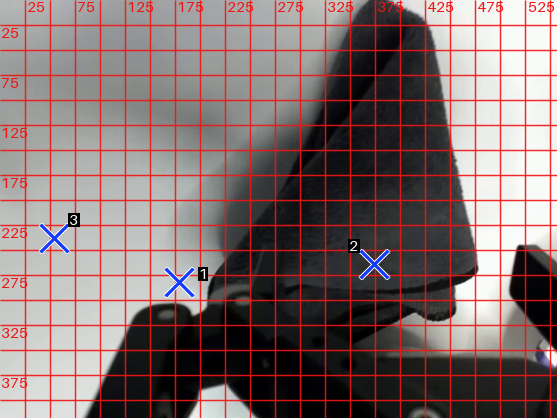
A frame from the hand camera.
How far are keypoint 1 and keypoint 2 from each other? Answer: 117 mm
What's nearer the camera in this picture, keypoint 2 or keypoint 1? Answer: Keypoint 2
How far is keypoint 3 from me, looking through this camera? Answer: 253 mm
